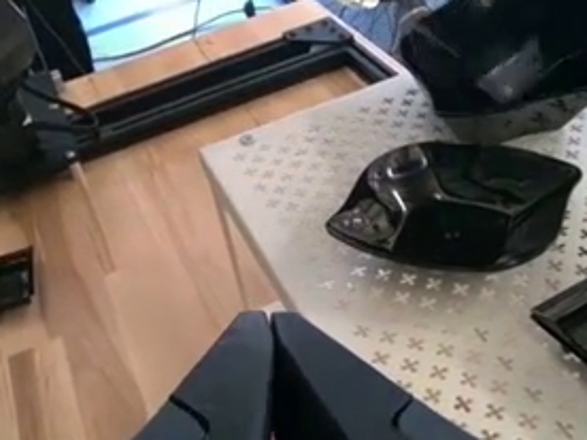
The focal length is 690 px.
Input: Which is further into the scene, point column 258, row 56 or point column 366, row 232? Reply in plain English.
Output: The more distant is point column 258, row 56.
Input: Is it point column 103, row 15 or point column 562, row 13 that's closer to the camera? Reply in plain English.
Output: Going with point column 562, row 13.
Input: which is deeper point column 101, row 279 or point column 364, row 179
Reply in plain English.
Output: Point column 101, row 279, I'd say.
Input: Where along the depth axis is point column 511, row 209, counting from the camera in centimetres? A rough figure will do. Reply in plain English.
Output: That's 31 centimeters.
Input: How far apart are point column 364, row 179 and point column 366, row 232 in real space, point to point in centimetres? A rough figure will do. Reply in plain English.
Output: roughly 3 centimeters
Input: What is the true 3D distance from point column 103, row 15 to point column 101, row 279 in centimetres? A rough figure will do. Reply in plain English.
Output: About 276 centimeters, straight-line.
